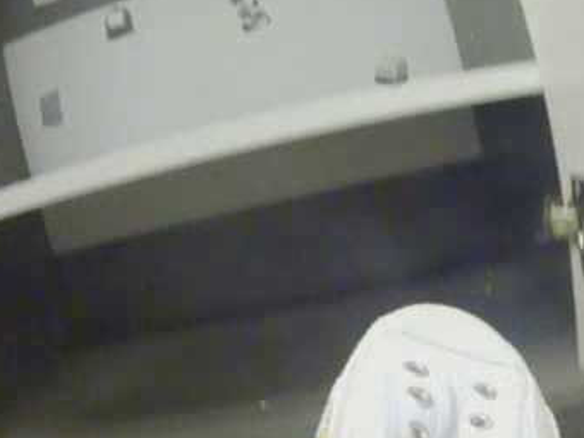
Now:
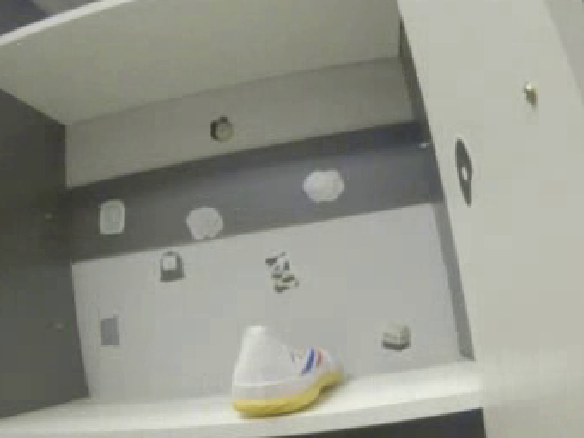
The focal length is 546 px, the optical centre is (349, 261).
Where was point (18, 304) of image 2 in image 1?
out of view
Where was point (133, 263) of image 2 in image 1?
[73, 28]
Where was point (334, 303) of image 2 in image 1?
[312, 39]
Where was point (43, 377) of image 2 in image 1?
out of view
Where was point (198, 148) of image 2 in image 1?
out of view
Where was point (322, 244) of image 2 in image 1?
out of view
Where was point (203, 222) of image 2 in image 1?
out of view
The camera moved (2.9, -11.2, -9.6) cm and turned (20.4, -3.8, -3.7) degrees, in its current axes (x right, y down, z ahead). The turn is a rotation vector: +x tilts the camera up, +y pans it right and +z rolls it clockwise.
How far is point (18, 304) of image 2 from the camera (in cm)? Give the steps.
In image 1: out of view, so can't triangulate
Estimated depth ≈ 56.2 cm
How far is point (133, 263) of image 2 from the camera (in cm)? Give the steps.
In image 1: (73, 28)
Lens distortion: too large to triangulate
Estimated depth ≈ 71.0 cm
